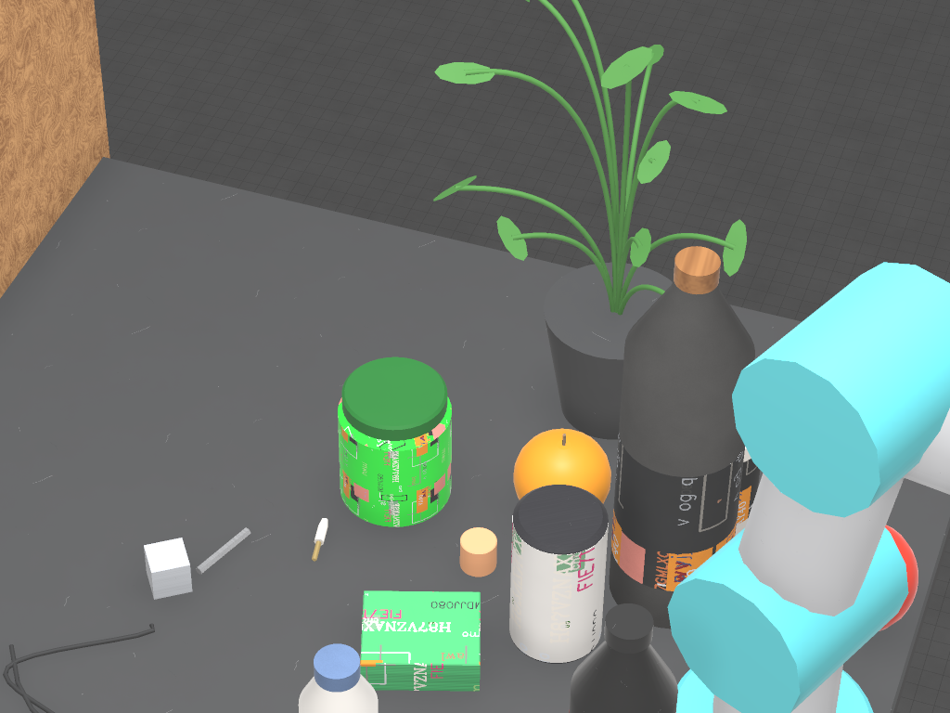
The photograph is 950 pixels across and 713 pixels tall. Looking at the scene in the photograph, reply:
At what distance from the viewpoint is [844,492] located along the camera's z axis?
1.565m

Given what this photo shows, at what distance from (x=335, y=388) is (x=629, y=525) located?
12.98 inches

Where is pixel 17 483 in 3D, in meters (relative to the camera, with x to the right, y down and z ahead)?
(-0.346, 0.096, 2.041)

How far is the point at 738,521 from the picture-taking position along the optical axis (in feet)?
6.547

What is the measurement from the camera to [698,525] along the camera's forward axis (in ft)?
6.135

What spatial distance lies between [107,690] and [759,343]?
60.9 cm

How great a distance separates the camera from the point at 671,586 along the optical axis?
1910 mm

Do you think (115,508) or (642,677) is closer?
(642,677)

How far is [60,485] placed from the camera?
204.0 cm

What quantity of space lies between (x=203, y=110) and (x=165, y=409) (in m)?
1.341

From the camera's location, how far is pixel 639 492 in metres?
1.862

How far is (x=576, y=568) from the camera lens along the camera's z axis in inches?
72.66

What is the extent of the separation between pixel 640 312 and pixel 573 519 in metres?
0.247

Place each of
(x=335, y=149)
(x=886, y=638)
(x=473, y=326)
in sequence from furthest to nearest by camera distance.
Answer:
(x=335, y=149) > (x=473, y=326) > (x=886, y=638)

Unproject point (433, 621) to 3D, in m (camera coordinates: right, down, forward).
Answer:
(-0.029, 0.187, 1.905)

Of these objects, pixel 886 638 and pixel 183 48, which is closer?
pixel 886 638

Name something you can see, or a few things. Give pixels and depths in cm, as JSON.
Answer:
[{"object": "box", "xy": [421, 641], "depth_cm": 189.1}]

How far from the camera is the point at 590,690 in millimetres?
1688
